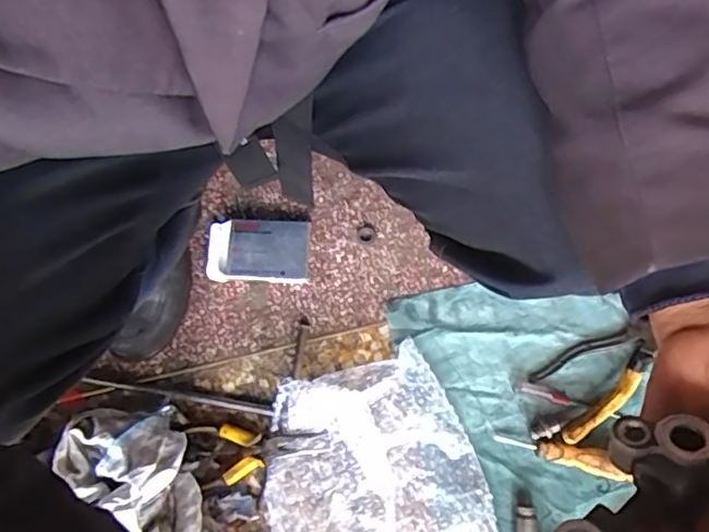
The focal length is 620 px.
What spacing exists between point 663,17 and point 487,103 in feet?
0.326

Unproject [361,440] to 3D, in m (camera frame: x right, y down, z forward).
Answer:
(0.007, 0.174, 0.614)

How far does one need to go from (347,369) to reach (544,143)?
0.391m

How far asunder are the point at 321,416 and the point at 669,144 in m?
0.455

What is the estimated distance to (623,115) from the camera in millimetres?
257

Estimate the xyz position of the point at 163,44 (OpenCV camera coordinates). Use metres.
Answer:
(-0.078, -0.090, 0.250)

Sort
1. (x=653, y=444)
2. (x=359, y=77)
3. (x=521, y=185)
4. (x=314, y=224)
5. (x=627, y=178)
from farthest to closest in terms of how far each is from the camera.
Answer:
(x=314, y=224) > (x=359, y=77) > (x=521, y=185) > (x=627, y=178) > (x=653, y=444)

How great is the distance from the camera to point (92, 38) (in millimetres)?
220

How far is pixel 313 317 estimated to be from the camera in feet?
2.203

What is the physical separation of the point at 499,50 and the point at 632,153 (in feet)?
0.398

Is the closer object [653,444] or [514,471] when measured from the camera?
[653,444]

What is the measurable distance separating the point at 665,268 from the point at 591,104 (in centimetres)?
8.0

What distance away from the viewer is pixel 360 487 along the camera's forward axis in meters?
0.603

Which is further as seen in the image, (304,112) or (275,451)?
(275,451)

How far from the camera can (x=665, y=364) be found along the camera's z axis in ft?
0.766

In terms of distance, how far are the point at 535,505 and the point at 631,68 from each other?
18.70 inches

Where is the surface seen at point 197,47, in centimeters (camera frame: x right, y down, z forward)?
(-6.4, -8.9, 25.1)

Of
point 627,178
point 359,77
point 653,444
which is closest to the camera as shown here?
point 653,444

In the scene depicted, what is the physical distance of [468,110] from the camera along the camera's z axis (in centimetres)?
34.2

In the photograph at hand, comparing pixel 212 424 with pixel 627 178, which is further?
pixel 212 424

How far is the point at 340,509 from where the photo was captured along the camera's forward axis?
0.601 meters

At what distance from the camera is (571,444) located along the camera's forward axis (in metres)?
0.608

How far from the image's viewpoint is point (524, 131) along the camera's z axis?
0.327 metres
